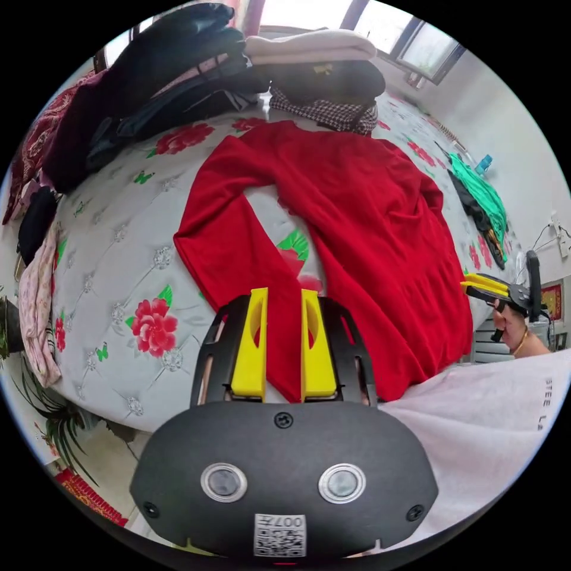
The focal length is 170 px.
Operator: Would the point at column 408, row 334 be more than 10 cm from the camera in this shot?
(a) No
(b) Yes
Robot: (b)
